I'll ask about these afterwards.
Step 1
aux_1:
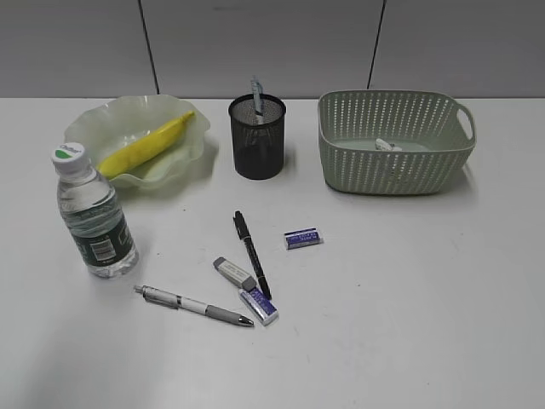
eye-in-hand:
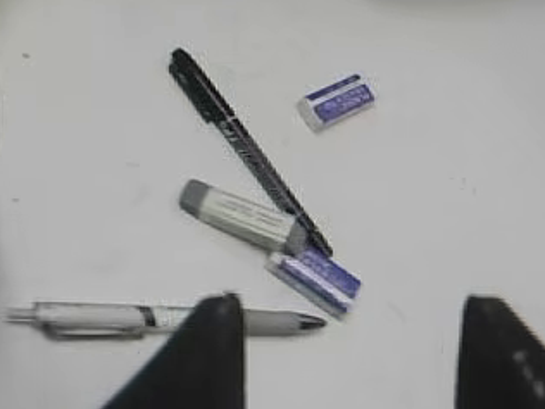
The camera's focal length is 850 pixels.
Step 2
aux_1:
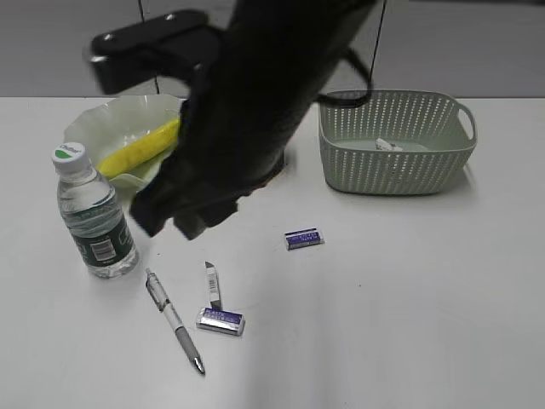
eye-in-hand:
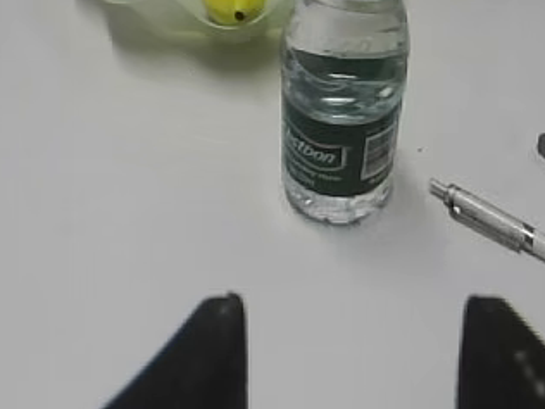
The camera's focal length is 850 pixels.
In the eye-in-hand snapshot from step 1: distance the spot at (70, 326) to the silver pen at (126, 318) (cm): 2.5
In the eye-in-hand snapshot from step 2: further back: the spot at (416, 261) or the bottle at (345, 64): spot at (416, 261)
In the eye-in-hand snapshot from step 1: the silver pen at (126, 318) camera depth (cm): 39.2
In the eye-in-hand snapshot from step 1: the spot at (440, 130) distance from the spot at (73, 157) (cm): 22.4
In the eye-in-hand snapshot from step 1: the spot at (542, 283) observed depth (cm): 49.1
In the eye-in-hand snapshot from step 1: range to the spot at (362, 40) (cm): 53.0
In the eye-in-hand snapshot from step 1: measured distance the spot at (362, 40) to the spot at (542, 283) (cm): 18.4
